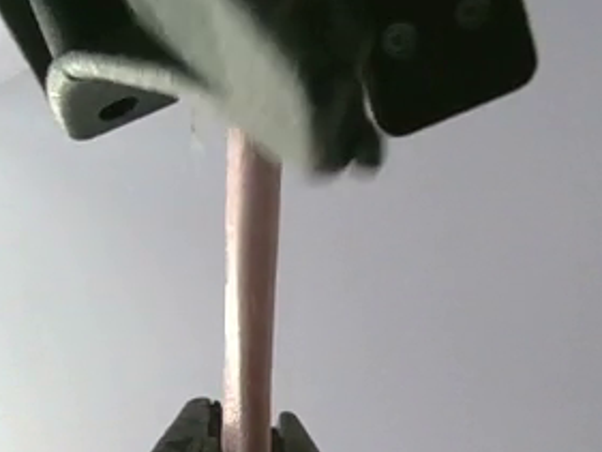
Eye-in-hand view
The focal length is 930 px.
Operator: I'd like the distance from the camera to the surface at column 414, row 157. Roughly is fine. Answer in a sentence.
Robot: The surface at column 414, row 157 lies at roughly 82 cm from the camera.
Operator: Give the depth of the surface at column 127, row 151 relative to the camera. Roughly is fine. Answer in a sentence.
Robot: The camera is separated from the surface at column 127, row 151 by 90 cm.
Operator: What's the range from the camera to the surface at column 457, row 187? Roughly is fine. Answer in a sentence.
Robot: Along the camera's viewing axis, the surface at column 457, row 187 is 79 cm out.
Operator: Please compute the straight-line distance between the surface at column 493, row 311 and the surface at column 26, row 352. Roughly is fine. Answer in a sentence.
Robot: The vector from the surface at column 493, row 311 to the surface at column 26, row 352 has a length of 44 cm.
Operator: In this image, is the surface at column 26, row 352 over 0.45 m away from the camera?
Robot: yes
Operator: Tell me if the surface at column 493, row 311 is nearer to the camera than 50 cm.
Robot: no
